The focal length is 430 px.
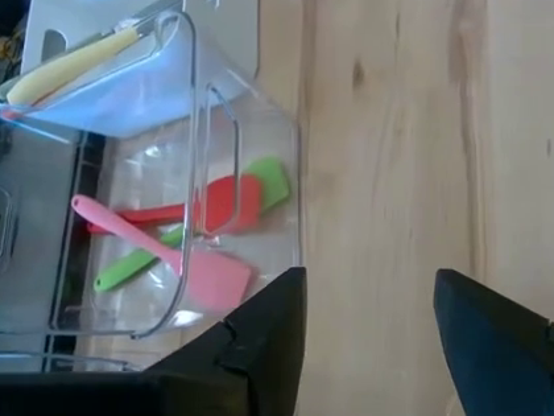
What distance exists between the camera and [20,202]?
0.39 m

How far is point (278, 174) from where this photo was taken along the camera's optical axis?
300mm

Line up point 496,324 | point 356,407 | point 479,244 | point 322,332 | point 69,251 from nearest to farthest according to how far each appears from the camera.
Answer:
point 496,324, point 479,244, point 356,407, point 322,332, point 69,251

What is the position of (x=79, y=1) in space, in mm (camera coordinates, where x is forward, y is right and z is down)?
(413, -177, -187)

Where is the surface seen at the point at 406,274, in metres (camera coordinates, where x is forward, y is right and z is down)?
(0.236, 0.074, 0.038)

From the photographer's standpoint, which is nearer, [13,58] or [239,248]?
[239,248]

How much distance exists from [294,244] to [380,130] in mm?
93

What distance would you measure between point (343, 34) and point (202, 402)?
0.29 meters

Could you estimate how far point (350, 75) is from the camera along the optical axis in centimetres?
28.5

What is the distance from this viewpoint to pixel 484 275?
21.0cm

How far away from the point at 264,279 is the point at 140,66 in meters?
0.16

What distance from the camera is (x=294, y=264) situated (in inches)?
11.04

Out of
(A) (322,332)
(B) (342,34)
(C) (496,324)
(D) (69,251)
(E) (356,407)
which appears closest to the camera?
(C) (496,324)

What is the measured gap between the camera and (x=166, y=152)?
38.3 cm

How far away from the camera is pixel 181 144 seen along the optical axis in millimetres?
374

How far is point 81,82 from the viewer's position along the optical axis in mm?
323

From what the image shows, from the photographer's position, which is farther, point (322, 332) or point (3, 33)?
point (3, 33)

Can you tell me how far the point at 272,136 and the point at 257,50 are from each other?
76 millimetres

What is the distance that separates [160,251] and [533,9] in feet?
0.97

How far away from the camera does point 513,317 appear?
0.236ft

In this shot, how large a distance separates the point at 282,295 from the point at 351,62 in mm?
235

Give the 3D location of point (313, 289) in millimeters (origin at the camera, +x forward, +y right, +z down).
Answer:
(271, 24, 52)
